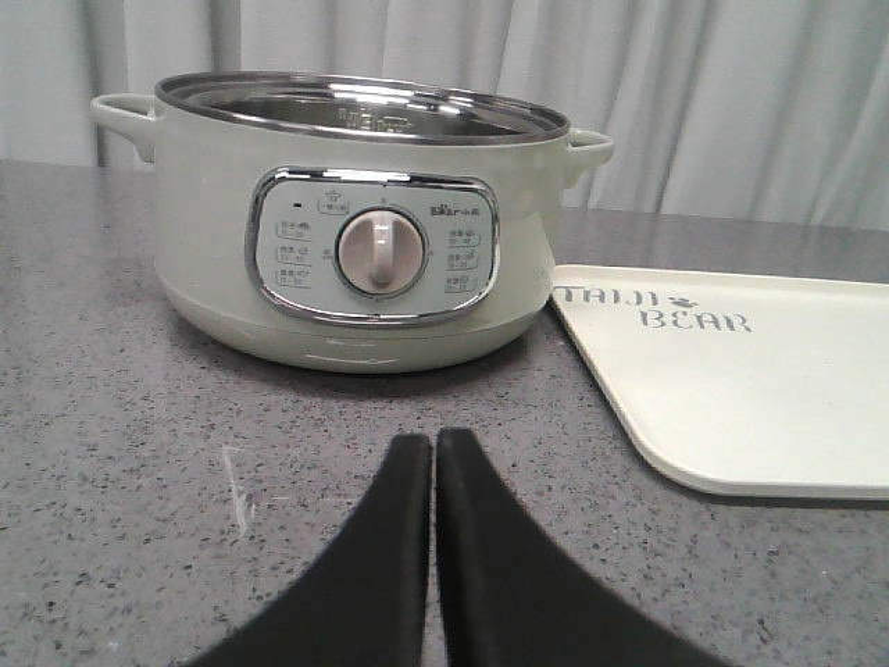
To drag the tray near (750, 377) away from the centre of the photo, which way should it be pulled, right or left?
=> right
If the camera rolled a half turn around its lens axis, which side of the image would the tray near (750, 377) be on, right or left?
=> left
